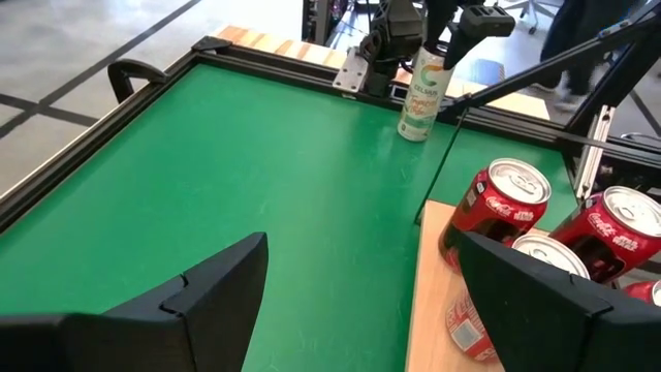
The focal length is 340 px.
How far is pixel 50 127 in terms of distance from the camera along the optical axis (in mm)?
1643

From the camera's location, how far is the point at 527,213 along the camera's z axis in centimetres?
28.2

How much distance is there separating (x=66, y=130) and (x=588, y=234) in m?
2.078

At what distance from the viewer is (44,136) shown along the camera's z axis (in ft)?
5.233

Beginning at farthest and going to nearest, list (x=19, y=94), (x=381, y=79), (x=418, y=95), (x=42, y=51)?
(x=42, y=51), (x=19, y=94), (x=381, y=79), (x=418, y=95)

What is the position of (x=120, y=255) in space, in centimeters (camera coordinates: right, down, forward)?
(-24.3, 7.6, 37.9)

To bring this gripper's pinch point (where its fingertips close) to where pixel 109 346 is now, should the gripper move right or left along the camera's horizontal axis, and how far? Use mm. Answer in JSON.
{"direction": "left", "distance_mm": 38}

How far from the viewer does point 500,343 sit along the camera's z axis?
85 millimetres

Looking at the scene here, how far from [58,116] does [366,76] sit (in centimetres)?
182.6

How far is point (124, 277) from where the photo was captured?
362 millimetres

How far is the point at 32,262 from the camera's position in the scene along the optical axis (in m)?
0.360

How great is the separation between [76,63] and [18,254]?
2.260 m

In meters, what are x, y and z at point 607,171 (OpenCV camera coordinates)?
(0.510, -0.034, 0.614)

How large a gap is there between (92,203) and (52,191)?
0.058 meters

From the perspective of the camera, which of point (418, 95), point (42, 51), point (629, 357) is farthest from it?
point (42, 51)

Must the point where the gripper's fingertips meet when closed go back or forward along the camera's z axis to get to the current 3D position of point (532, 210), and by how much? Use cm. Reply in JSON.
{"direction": "forward", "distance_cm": 17.3}

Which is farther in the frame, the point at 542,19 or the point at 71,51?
the point at 542,19

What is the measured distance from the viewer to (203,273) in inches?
2.96

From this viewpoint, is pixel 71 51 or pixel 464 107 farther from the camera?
pixel 71 51

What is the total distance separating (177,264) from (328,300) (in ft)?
0.584

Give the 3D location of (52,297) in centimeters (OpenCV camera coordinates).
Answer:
(-28.9, 11.1, 34.0)

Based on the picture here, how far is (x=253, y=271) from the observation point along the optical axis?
3.58 inches

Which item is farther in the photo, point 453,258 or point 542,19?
point 542,19

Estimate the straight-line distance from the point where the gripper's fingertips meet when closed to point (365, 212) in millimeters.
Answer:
357

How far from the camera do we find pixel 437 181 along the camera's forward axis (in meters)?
0.526

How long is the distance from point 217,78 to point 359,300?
1.653 ft

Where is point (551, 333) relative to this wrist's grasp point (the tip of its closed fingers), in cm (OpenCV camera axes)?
(3.5, 1.1, -4.2)
